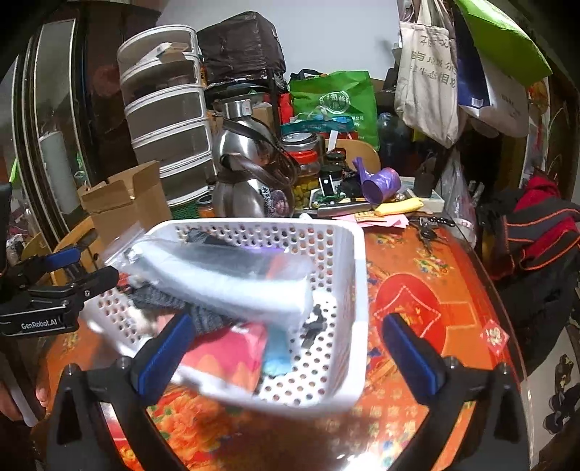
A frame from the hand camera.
> Depth estimate for the spot at (285, 266), please. Use m. Answer in JSON.
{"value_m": 0.175}
> I want the one farther from the camera, the spot at (360, 316) or the spot at (243, 174). Answer in JSON.
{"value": "spot at (243, 174)"}
> The spot at (241, 429) or the spot at (126, 341): which one is nearer the camera? Answer in JSON.
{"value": "spot at (241, 429)"}
> how far away is the spot at (373, 224) from the camera in this shot
Use m. Answer in JSON.
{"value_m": 0.427}
> Kindly provide the distance between the spot at (241, 429) and the spot at (243, 174). Use m. Answer in JSON.
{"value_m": 0.369}
> How far away does the spot at (394, 173) sit from the point where this was shot in m? Answer in JSON.
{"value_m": 0.471}
> I need the actual distance from the spot at (126, 341) to the spot at (394, 173), not the on-screen one. Use m. Answer in JSON.
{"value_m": 0.622}
